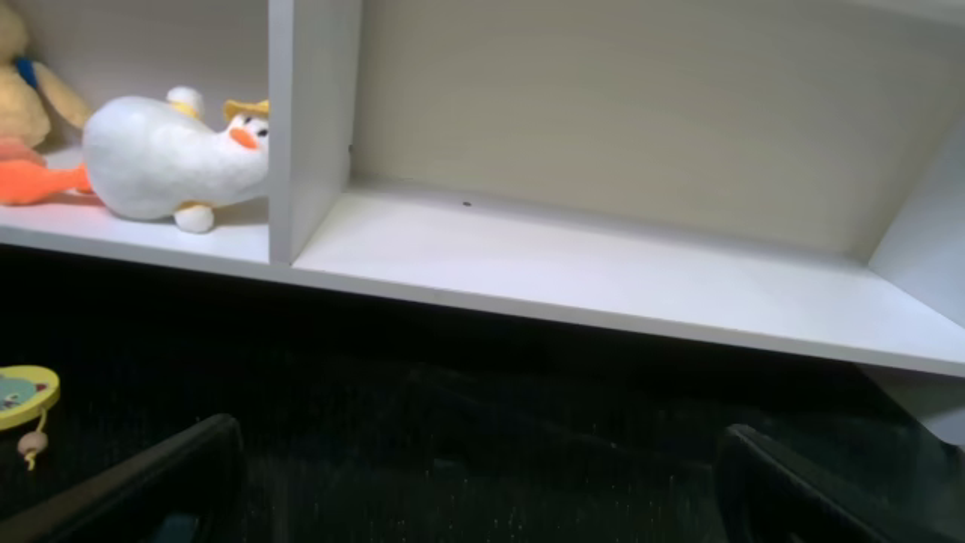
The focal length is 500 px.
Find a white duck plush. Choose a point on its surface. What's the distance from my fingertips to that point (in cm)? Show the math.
Where the fingertips would meet: at (481, 428), depth ≈ 9.9 cm
White duck plush: at (172, 151), depth ≈ 30.3 cm
Ahead = object depth − fingertip depth = 30.3 − 9.9 = 20.4 cm
Right of the fingertips ≈ -19.0 cm
Down from the fingertips ≈ -10.8 cm
Total distance = √(ahead² + right² + down²) = √(20.4² + (-19.0)² + (-10.8)²) = 29.9 cm
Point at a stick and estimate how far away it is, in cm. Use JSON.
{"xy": [23, 395], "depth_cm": 27.5}
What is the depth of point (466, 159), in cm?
48.2
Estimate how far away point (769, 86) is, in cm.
45.7
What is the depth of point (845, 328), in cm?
37.7
